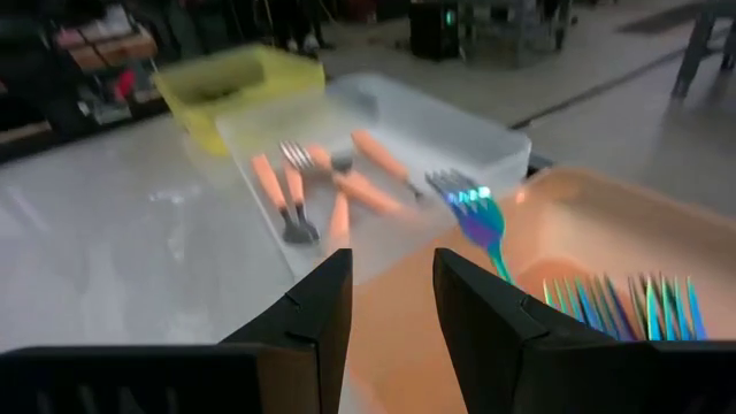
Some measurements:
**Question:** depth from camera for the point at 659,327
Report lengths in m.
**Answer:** 0.194 m.

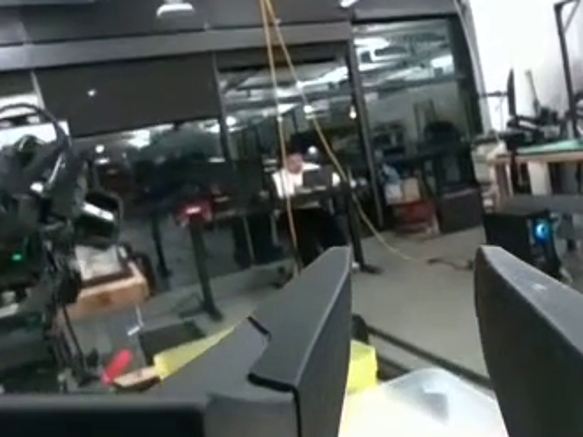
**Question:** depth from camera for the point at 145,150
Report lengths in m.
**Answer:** 4.945 m.

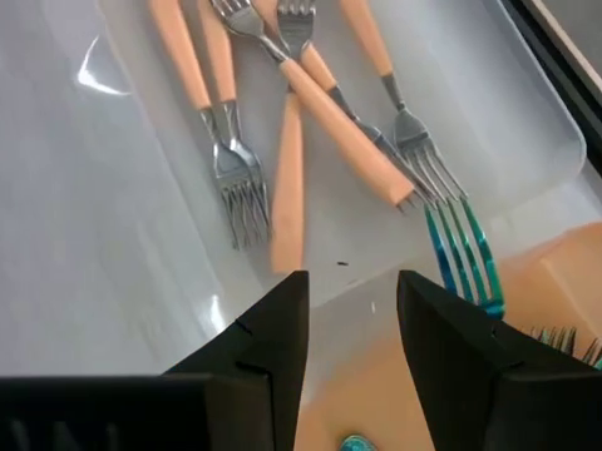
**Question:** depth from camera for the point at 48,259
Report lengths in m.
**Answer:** 0.260 m.

